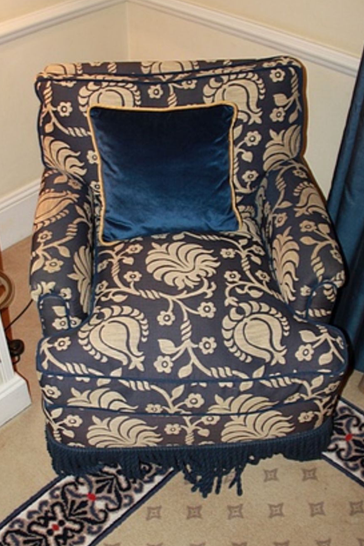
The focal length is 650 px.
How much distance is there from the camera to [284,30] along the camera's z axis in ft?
7.07

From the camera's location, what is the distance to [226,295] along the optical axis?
1.62 metres

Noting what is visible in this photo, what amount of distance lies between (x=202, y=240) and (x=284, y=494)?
74 centimetres

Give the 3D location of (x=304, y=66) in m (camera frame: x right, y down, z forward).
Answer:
(0.38, -0.65, 2.10)

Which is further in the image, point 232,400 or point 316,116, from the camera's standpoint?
point 316,116

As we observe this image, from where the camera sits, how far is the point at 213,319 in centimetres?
158

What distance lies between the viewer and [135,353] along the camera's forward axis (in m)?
1.53

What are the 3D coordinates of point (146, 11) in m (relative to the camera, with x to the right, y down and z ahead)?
(-0.13, -0.99, 2.51)

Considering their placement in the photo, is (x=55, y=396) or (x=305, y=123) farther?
(x=305, y=123)

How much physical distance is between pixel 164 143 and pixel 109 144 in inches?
6.1

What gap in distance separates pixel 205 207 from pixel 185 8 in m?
0.92

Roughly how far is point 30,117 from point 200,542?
1.61 meters

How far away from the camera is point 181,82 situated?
186 cm

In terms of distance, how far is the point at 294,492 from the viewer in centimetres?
180

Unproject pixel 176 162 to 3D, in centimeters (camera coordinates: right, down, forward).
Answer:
(-2, -30, 177)

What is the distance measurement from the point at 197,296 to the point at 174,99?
0.59 meters

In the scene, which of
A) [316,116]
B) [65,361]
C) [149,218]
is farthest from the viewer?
[316,116]

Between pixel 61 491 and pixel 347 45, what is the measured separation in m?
1.56

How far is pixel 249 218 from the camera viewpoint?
193cm

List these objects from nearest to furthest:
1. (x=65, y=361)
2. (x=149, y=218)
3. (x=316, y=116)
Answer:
(x=65, y=361), (x=149, y=218), (x=316, y=116)

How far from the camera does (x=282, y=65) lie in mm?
1883

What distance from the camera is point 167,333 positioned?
5.10 feet

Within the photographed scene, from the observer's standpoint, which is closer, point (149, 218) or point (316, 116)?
point (149, 218)
